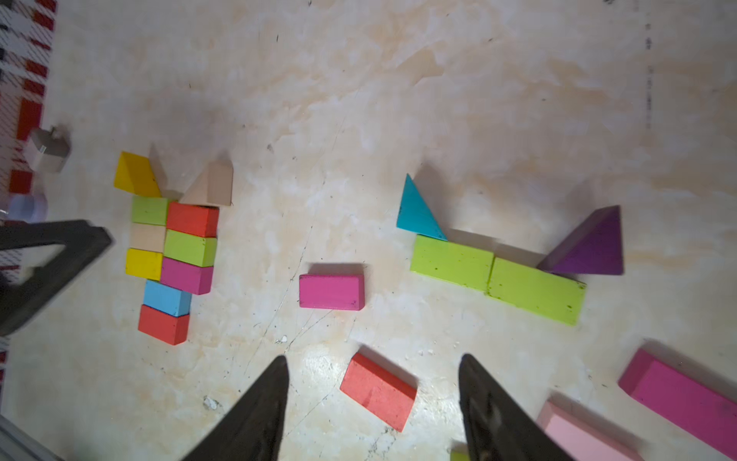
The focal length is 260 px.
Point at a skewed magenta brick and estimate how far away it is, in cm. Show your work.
Pixel: (326, 292)
Opposite edges: (331, 308), (332, 275)
Apparent span = √((332 - 331)² + (308 - 275)²) = 33 px
Real span ≈ 2.8 cm
Depth = focal length × real span / apparent span = 260 × 2.8 / 33 = 22.1 cm
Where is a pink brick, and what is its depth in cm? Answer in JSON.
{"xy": [577, 437], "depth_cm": 17.6}
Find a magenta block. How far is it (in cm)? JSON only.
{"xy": [187, 277], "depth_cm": 28.5}
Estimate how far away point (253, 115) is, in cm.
28.8
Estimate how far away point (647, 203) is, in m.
0.183
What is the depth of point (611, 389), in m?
0.183
